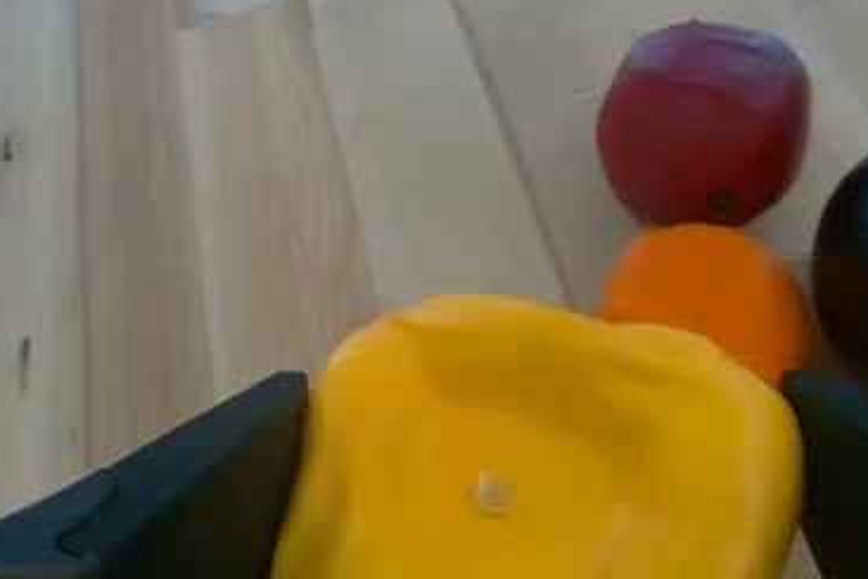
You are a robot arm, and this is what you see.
- I need the offset from my fingertips to the small orange fruit seen at (705, 297) along my own left/right, up/down and forward/back axes.
- Right 32 mm / up 1 mm / forward 39 mm
- Give the fingertip-relative position of the yellow fruit seen at (539, 492), gripper frame.
- Left 3 mm / down 1 mm / back 18 mm
